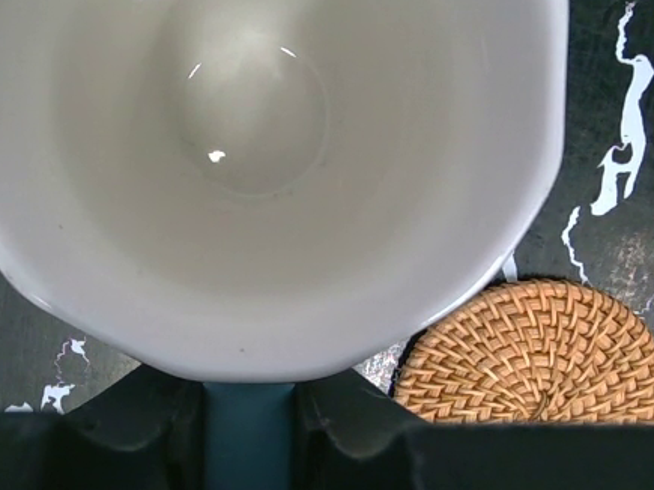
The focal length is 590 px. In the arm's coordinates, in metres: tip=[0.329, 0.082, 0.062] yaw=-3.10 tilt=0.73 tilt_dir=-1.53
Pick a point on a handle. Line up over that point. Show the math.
Handle: at (247, 471)
Going straight down, the gripper lands at: (250, 320)
Error right in the picture ≈ 0.001 m
Error up in the picture ≈ -0.011 m
Picture right, in the arm's axes = (cos(yaw), sin(yaw)) = (cos(-3.10), sin(-3.10)) = (-0.999, -0.042)
Picture up, in the arm's axes = (-sin(yaw), cos(yaw)) = (0.042, -0.999)
Move = error right × picture right + error up × picture up = 0.001 × (-0.999, -0.042) + (-0.011) × (0.042, -0.999) = (-0.001, 0.011) m
Target = tip + move = (0.329, 0.082) + (-0.001, 0.011) = (0.328, 0.093) m
Length of the move = √((-0.001)² + 0.011²) = 0.011 m
Lined up before moving (within 0.02 m)? 0.011 < 0.02, so yes
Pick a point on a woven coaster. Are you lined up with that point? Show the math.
Woven coaster: at (534, 350)
Going straight down, the gripper lands at: (250, 320)
Error right in the picture ≈ 0.096 m
Error up in the picture ≈ -0.022 m
Picture right, in the arm's axes = (cos(yaw), sin(yaw)) = (cos(-3.10), sin(-3.10)) = (-0.999, -0.042)
Picture up, in the arm's axes = (-sin(yaw), cos(yaw)) = (0.042, -0.999)
Move = error right × picture right + error up × picture up = 0.096 × (-0.999, -0.042) + (-0.022) × (0.042, -0.999) = (-0.097, 0.018) m
Target = tip + move = (0.329, 0.082) + (-0.097, 0.018) = (0.232, 0.100) m
Length of the move = √((-0.097)² + 0.018²) = 0.099 m
Lined up (within 0.02 m)? 0.099 ≥ 0.02, so no
